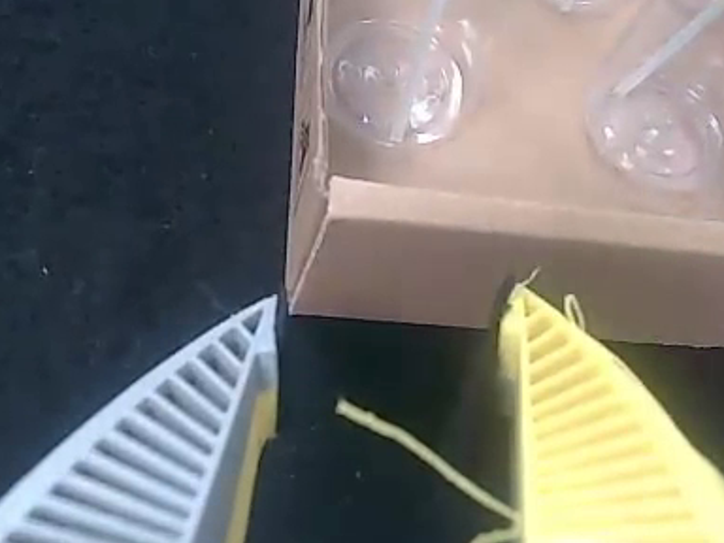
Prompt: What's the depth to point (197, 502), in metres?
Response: 0.092 m

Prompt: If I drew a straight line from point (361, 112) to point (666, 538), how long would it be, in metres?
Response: 0.135 m

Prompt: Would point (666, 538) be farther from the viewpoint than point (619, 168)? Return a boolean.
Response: false

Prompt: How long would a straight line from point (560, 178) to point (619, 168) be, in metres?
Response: 0.017 m

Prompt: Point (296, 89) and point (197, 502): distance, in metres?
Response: 0.129 m

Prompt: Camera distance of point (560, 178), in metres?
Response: 0.209 m

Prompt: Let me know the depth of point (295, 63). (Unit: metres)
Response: 0.212 m

